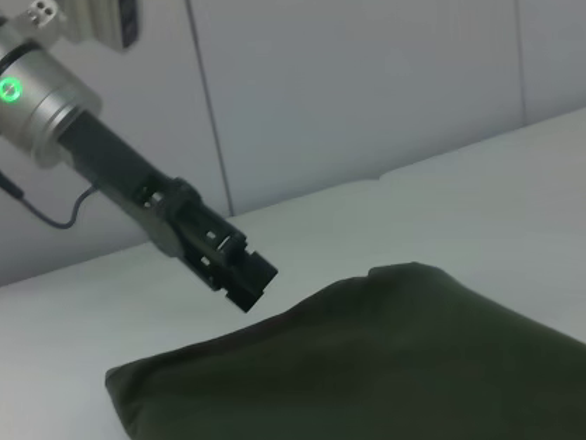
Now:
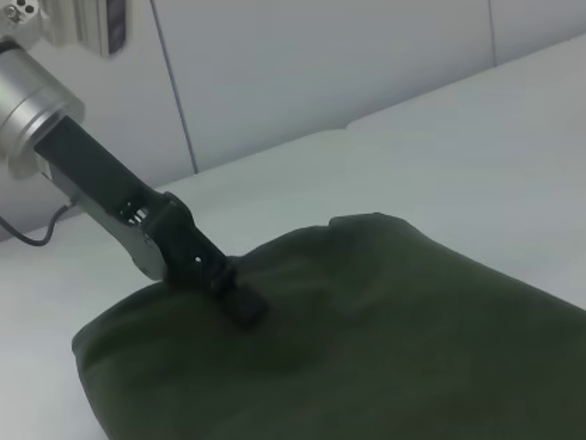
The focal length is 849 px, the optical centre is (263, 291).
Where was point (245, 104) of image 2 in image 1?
[282, 152]
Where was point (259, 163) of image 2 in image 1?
[294, 209]
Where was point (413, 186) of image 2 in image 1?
[446, 235]
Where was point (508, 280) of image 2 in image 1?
[539, 327]
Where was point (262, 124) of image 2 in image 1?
[298, 171]
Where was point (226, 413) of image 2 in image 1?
out of view
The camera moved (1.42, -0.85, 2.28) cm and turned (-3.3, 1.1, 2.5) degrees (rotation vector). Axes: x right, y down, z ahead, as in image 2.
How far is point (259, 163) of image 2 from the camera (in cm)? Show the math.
Match in image 1: (294, 209)
Lens distortion: small
Without the rotation = (294, 209) rotated by (3.3, -1.1, -2.5) degrees = (273, 158)
Disparity in x = 273 - 259 = 14 px
Pixels from centre = 273 - 263 = 10 px
Depth = (focal length × move right - pixels from centre × move ahead) / disparity = (849 × 1.42 - 10 × 2.28) / 14 = (1205.58 - 22.8) / 14 = 1182.78 / 14 = 84.5 cm
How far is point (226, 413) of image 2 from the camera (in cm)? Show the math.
Match in image 1: out of view, so can't triangulate
Depth ≈ 44.2 cm
